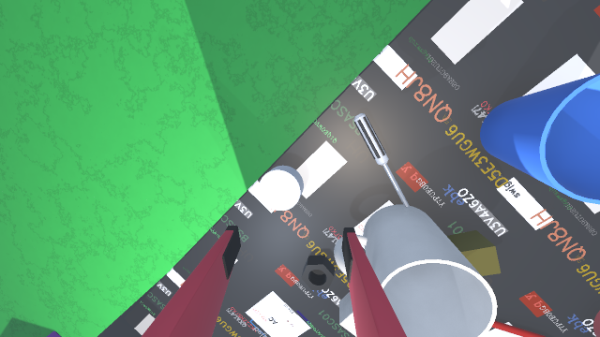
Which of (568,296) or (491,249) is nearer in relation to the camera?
(491,249)

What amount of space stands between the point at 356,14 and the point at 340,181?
84.5cm

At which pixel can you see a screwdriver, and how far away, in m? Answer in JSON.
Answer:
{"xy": [376, 150], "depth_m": 0.245}

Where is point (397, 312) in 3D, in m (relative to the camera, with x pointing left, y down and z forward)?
(-0.095, 0.140, 0.214)

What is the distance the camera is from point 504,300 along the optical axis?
27.2 cm

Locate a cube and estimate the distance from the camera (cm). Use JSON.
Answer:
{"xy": [477, 252], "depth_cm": 23.2}

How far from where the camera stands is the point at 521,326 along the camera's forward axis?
0.906 ft

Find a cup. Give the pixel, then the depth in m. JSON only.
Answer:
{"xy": [565, 141], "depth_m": 0.206}

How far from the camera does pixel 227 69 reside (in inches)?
38.33

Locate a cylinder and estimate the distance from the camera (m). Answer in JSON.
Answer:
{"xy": [281, 187], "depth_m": 0.263}

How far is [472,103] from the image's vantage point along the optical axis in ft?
0.755

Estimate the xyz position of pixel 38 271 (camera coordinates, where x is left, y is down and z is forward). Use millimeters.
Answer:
(1822, 716, 1527)

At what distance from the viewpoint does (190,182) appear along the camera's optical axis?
114.1cm

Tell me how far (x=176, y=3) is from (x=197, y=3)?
0.322 feet

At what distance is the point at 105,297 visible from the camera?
1.467 meters

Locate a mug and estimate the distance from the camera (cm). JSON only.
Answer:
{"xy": [426, 285], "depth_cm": 24.3}

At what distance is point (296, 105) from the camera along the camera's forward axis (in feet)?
3.136

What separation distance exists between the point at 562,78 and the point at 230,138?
102.3 cm

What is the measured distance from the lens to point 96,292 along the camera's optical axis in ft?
4.831

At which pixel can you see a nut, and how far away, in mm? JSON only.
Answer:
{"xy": [317, 278], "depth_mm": 304}

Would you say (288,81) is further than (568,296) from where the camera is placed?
Yes

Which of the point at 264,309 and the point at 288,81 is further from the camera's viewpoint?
the point at 288,81

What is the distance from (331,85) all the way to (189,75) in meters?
0.652
